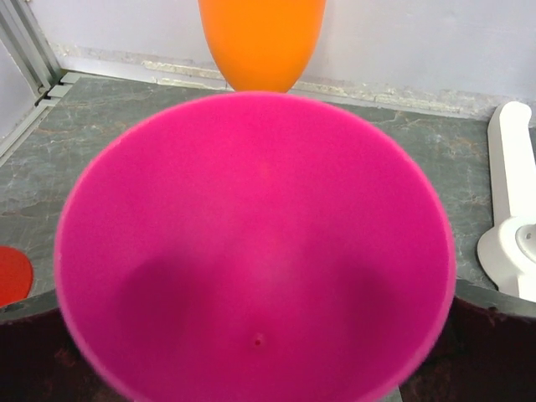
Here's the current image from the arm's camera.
[request] Could you work out how far sideways the hand needs to shift to line up with the pink cup? [centimetres]
[reply] left 0.5 centimetres
